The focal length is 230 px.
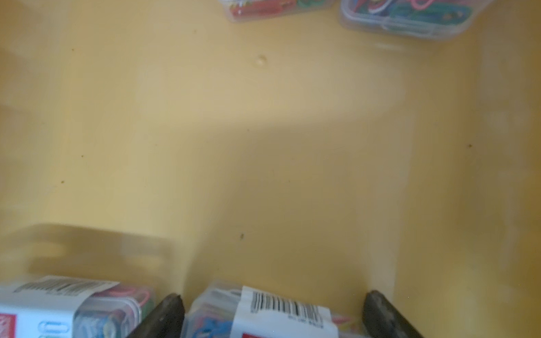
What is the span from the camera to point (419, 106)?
0.100 m

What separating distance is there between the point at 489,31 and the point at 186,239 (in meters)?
0.159

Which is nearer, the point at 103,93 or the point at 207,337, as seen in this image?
the point at 207,337

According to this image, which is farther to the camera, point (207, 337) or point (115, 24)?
point (115, 24)

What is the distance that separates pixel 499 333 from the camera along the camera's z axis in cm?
9.0

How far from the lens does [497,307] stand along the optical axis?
0.091 metres

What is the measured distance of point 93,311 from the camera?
0.082 m

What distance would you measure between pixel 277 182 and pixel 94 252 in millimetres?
88

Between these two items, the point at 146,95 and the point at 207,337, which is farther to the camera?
the point at 146,95

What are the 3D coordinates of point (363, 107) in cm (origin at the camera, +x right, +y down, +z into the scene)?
(4.1, -2.5, 10.1)

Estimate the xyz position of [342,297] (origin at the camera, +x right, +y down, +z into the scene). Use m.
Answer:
(0.031, 0.052, 0.098)

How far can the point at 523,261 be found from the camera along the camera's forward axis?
0.086m

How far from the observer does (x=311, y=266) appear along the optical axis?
99 millimetres

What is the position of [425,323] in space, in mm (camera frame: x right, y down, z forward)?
(67, 63, 98)

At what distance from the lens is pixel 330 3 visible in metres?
0.099

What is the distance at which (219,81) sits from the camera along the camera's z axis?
103 millimetres

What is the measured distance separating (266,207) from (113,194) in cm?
7.0

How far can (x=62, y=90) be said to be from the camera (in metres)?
0.107

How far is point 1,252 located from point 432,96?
0.668 ft

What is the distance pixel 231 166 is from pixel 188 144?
0.021m
